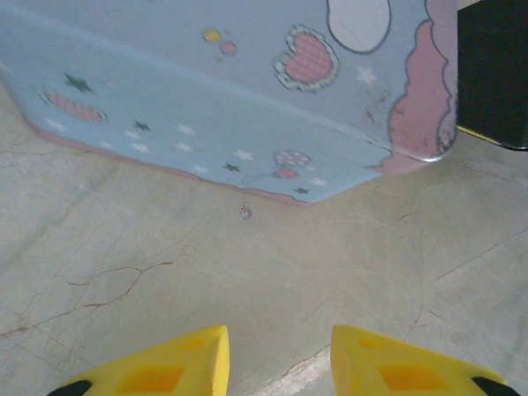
Is the pale blue cartoon-printed tin box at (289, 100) at a distance of less than 1 inch from the tips of the gripper fingers? -> No
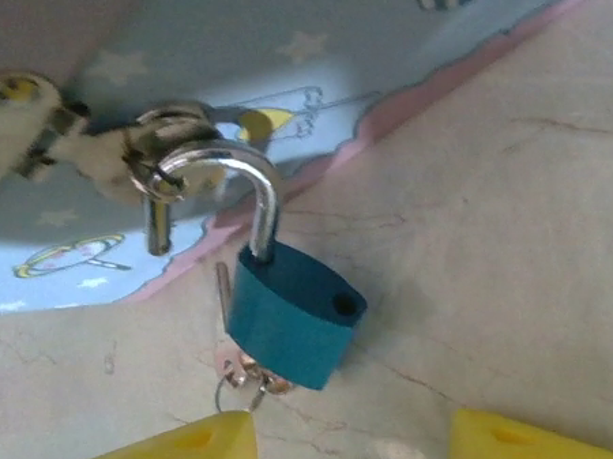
Is the small teal-bodied padlock at (296, 312) at a distance of less than 2 inches from the tips of the gripper fingers? -> Yes
